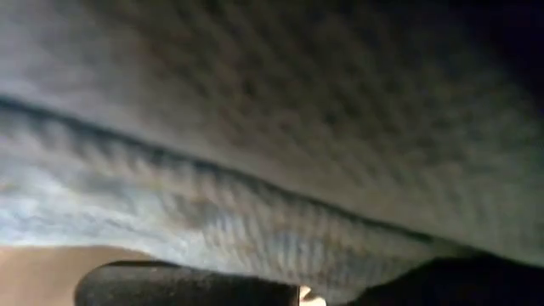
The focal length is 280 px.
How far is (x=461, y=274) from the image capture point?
0.110 ft
